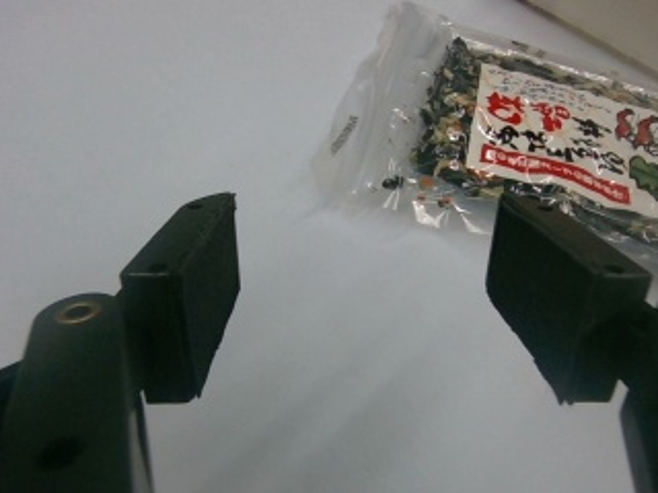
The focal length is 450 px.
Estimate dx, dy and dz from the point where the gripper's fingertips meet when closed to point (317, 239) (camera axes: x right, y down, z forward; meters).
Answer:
(-0.012, 0.001, 0.101)

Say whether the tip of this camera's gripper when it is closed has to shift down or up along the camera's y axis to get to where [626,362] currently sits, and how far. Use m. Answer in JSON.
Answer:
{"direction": "down", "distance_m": 0.024}

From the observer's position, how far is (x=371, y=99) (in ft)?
0.858

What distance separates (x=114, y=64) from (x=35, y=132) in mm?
66

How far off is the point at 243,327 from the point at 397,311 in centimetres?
6.5

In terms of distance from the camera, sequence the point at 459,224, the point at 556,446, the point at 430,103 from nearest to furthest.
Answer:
the point at 556,446
the point at 459,224
the point at 430,103

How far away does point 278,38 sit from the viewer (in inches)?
11.76

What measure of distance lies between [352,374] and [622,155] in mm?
193

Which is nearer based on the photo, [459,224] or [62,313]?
[62,313]

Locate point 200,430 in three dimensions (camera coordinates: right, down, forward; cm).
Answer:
(-4.5, 6.4, 15.6)

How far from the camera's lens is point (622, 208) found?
218 millimetres

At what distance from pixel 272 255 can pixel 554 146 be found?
16.4 cm

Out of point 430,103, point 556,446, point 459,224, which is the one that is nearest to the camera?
point 556,446

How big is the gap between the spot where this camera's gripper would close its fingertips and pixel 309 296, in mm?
88

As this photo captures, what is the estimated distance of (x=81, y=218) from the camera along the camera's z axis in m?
0.201

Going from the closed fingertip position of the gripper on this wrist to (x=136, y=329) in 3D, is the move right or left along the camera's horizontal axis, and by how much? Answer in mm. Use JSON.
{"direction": "left", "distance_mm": 39}

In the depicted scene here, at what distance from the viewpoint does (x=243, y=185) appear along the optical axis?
0.222 meters

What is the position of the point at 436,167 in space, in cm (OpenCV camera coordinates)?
(5.5, -4.0, 22.5)

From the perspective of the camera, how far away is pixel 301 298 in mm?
189

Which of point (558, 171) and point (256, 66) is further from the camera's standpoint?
point (256, 66)

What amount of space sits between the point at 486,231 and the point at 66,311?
0.192 m

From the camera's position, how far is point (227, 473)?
0.488 feet

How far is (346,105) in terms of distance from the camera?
0.264 meters

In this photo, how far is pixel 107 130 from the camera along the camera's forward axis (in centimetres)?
23.4

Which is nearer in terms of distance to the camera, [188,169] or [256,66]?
[188,169]

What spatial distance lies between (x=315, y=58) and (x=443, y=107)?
3.68 inches

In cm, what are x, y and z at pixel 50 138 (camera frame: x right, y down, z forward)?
(-14.0, -5.4, 22.6)
